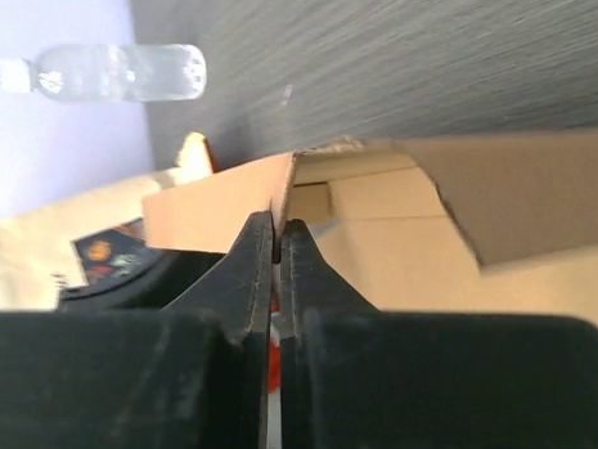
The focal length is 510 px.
Sorting detections by x ascending, would the box seen at column 563, row 224 come before or after an object sitting exactly at the image centre?
A. after
B. before
Answer:
A.
If the photo were flipped horizontally, which side would the box seen at column 563, row 224 be on, left or right?
A. left
B. right
Answer:
A.
